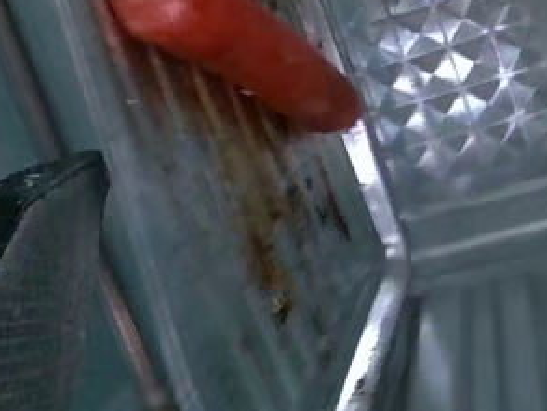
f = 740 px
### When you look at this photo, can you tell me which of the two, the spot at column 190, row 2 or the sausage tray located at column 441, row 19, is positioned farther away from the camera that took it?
The sausage tray located at column 441, row 19

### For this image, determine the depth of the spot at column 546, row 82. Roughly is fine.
Around 0.26 m

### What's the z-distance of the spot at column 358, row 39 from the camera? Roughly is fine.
Around 0.27 m

